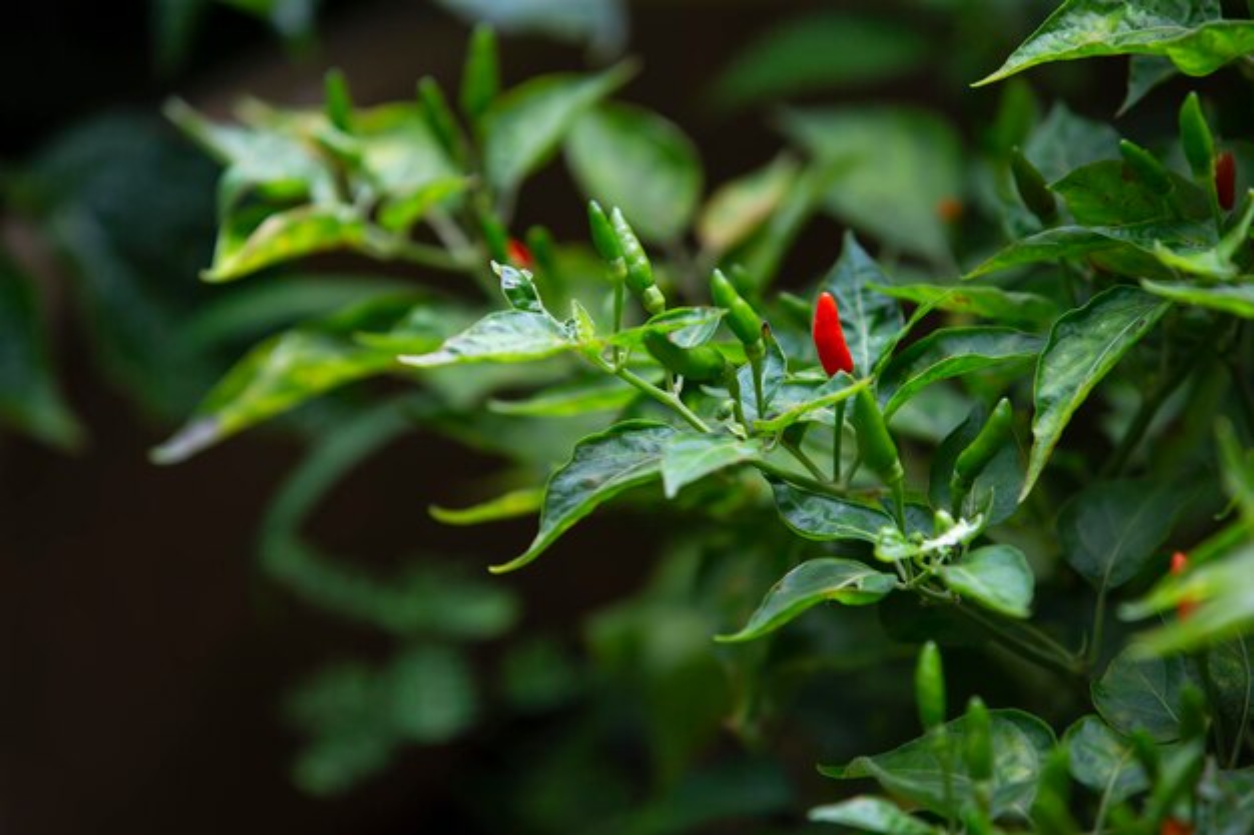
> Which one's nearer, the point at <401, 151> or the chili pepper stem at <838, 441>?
chili pepper stem at <838, 441>
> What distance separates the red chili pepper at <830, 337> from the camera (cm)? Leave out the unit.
62.7
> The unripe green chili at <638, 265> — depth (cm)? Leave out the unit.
61.4
